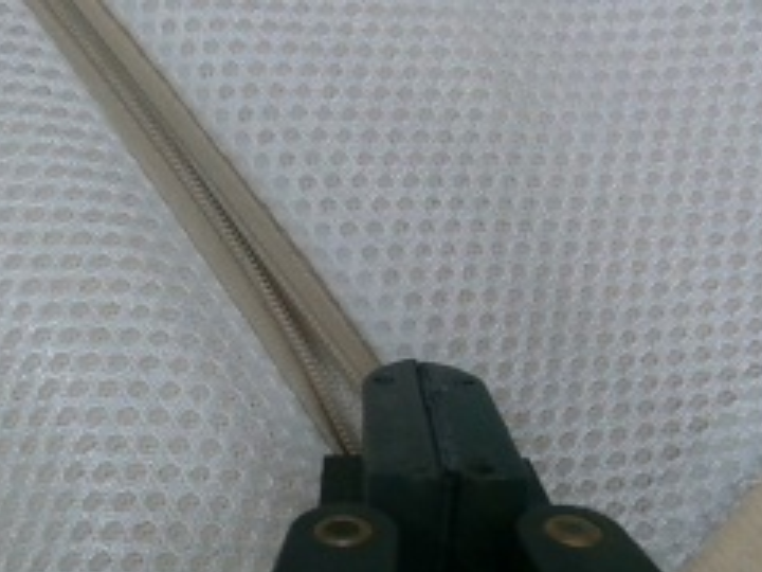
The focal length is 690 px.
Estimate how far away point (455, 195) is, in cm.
12.2
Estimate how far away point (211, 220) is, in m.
0.10
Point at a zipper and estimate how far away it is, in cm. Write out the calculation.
Location: (211, 204)
Edge pixels: (186, 230), (249, 187)
Apparent size = √((249 - 186)² + (230 - 187)²) = 76 px
Physical size ≈ 1.2 cm
Distance from the camera = focal length · physical size / apparent size = 690 · 1.2 / 76 = 10.9 cm
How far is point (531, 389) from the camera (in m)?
0.11
